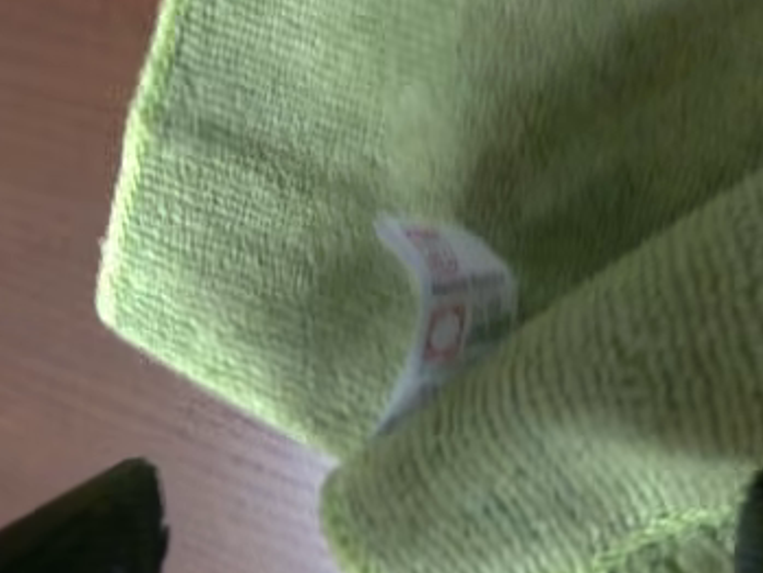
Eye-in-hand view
Give the two-axis move, ignoring depth, that centers the gripper on the cloth at (696, 136).
[a] 3.5cm to the left, then 4.6cm up
[b] 3.5cm to the right, then 4.6cm up
[c] 3.5cm to the right, then 4.6cm down
[d] 3.5cm to the left, then 4.6cm down
[b]
How far past the fingertips, in the pointing direction, is the cloth at (696, 136)?
[a] 5.4cm
[b] 2.6cm
[c] 11.2cm
[d] 23.2cm
[b]
